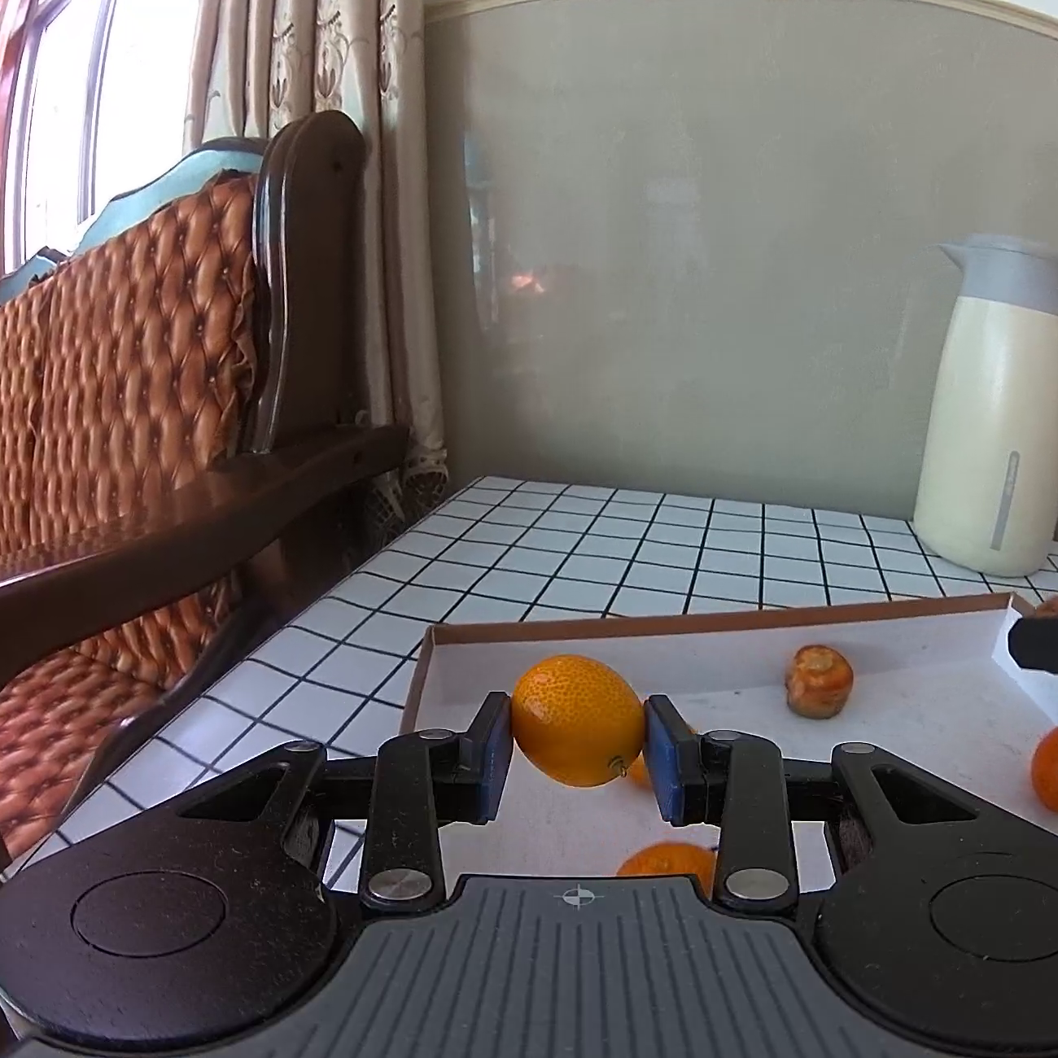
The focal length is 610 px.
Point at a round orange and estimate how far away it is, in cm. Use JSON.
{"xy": [577, 718], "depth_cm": 13.9}
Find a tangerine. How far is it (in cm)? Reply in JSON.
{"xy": [667, 857], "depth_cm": 17.5}
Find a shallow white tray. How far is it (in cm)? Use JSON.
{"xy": [938, 696], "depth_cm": 28.8}
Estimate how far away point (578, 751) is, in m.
0.14
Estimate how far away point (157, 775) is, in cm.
23.3
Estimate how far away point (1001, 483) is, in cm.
38.8
